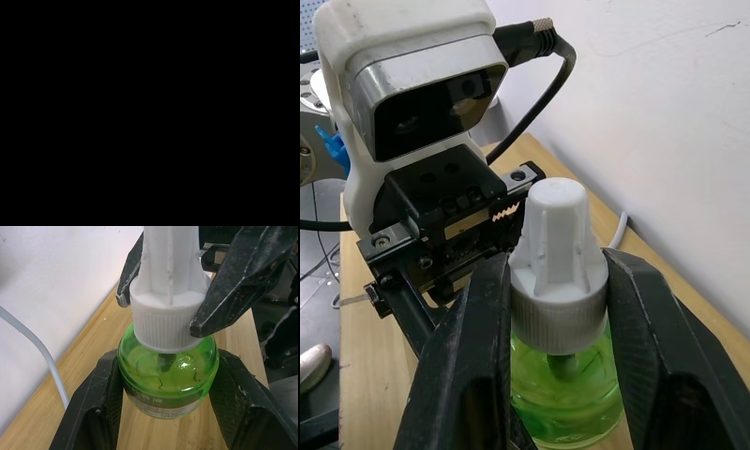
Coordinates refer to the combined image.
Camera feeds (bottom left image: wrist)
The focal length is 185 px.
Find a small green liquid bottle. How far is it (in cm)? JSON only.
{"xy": [167, 375], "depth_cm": 6.5}
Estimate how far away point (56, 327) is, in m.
0.254
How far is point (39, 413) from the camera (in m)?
0.224
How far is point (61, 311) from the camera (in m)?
0.257
